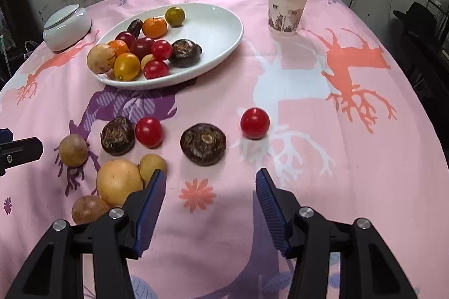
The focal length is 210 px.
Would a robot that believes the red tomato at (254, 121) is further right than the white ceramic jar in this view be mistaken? No
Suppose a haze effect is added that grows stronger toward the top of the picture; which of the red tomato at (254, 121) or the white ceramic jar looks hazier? The white ceramic jar
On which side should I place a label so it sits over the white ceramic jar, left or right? Left
